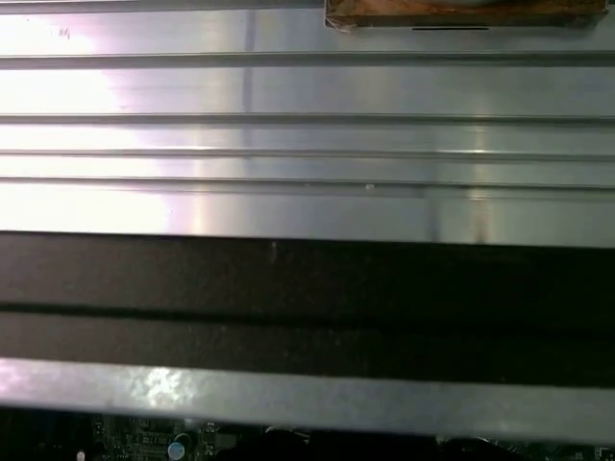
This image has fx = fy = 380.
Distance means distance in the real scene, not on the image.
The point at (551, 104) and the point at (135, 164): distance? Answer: ~22.9 cm
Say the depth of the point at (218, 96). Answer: ~21.4 cm
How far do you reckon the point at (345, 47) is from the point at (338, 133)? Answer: ~4.8 cm
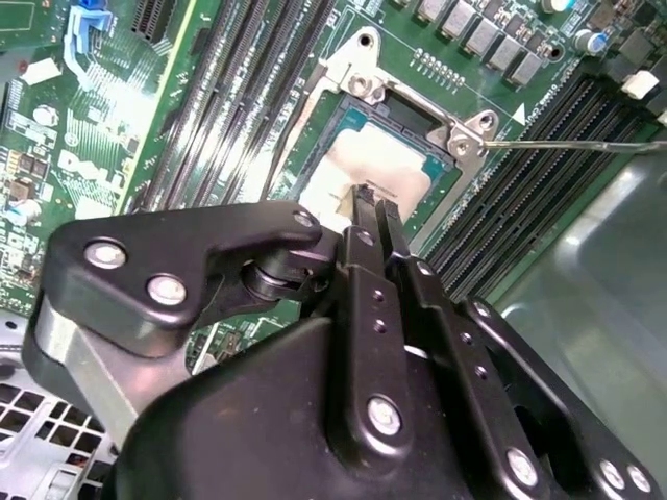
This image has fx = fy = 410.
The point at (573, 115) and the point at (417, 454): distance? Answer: ~14.7 cm
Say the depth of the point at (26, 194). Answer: ~17.2 cm
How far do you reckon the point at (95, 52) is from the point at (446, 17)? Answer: ~12.5 cm
